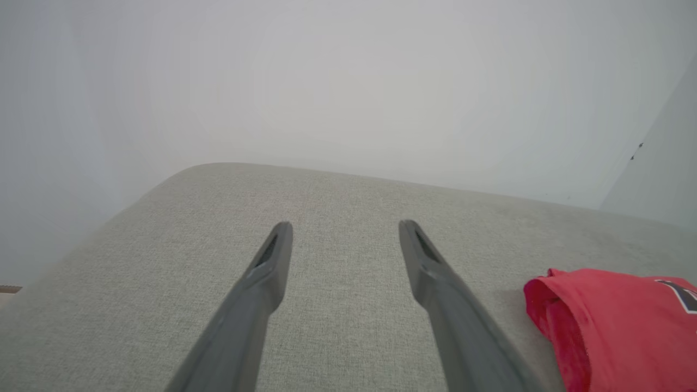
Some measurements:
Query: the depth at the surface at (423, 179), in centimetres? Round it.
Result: 68 centimetres.
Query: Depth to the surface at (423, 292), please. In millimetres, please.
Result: 76 millimetres.
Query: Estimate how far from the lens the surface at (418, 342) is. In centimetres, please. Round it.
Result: 22 centimetres.
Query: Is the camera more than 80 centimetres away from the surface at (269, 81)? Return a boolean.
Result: False
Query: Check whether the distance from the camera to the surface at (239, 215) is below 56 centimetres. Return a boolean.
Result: True
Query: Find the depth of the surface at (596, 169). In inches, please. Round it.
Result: 26 inches.
